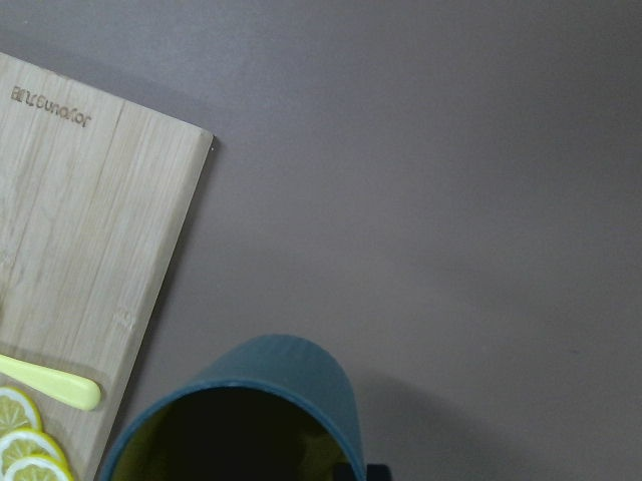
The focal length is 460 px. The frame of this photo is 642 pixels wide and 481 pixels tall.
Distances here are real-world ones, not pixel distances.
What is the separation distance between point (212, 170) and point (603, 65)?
258mm

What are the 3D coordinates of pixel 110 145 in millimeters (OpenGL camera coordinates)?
(-149, 66, -326)

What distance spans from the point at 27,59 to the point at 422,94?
0.30 meters

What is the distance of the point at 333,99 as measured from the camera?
31.0 cm

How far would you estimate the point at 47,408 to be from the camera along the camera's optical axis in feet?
1.12

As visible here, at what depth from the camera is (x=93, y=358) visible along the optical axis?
1.091ft

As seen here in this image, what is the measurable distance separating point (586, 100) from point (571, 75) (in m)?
0.02

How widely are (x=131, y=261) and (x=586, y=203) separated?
0.980 ft

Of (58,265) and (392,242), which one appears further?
(58,265)

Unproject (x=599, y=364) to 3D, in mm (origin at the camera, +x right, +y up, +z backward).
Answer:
(168, -76, -280)

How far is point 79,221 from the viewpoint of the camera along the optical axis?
33.3cm

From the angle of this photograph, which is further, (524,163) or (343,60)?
(343,60)

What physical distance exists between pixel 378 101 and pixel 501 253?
0.12m

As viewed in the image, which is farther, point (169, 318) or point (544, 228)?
point (169, 318)

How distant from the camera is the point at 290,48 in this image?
316mm

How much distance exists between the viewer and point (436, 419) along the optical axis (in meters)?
0.30

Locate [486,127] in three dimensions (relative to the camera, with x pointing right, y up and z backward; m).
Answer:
(0.103, 0.070, -0.291)

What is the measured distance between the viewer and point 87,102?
0.33 meters

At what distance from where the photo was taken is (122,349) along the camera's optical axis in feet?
1.08

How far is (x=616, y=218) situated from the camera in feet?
0.91

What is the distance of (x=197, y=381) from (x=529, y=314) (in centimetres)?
21.3
